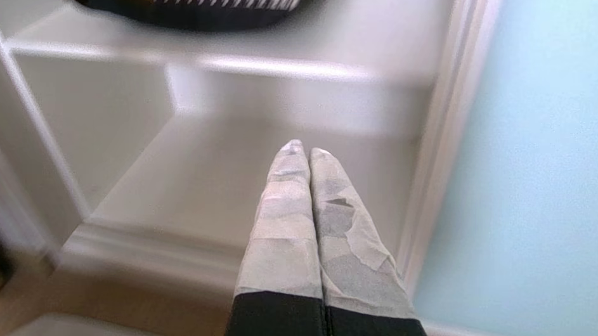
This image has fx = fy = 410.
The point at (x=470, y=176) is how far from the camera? 0.552 m.
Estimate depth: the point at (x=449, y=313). 0.752 m.
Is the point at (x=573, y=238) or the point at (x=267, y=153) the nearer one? The point at (x=573, y=238).
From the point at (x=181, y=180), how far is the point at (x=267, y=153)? 0.246 m.
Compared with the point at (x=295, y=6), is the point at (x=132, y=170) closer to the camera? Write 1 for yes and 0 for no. 0
